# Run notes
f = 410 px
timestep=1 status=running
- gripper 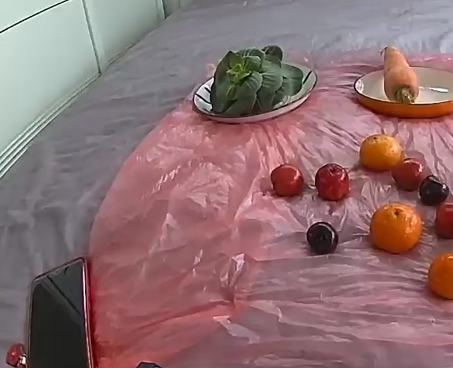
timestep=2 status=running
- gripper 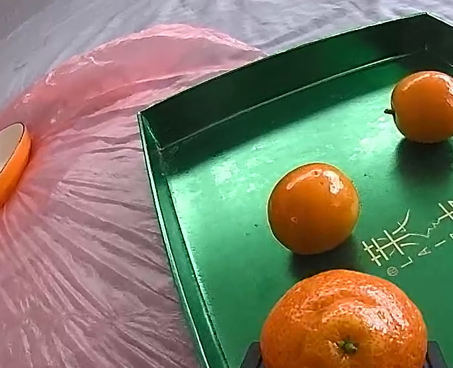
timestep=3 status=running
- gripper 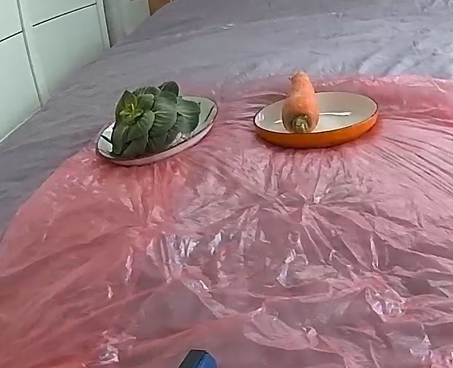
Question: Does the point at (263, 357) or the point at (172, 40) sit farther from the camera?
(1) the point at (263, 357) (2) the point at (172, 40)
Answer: 2

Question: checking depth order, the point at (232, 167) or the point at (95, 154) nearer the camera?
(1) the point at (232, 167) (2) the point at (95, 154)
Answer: 1

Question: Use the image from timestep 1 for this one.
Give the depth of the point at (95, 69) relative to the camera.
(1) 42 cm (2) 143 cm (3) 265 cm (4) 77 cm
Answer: 2

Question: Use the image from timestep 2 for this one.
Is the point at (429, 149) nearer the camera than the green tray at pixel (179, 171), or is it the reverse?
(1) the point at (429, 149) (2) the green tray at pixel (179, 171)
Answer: 1

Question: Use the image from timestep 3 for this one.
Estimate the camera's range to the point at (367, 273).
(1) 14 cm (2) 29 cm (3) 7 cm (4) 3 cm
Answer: 2

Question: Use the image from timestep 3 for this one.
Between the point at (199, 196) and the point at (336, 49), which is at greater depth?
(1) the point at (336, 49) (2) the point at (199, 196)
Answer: 1

